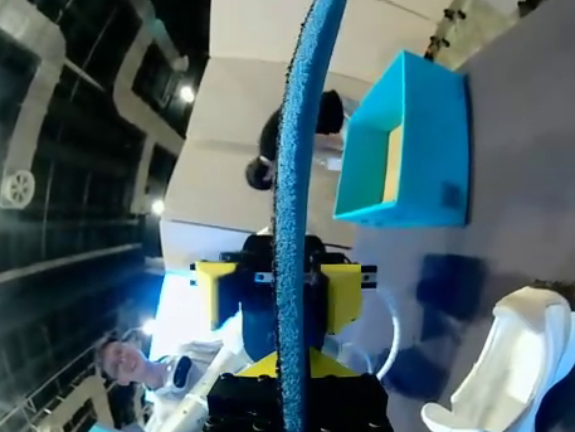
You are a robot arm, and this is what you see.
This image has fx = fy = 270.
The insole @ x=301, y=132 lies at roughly 6.2 cm from the camera.
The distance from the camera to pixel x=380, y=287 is 64.2 cm.
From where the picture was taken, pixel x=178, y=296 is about 180.7 cm away.
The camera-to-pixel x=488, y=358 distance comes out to 17.6 cm.
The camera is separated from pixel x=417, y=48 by 168.8 cm.
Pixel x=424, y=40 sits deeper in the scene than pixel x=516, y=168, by 134.7 cm.
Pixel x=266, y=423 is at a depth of 6.2 cm.
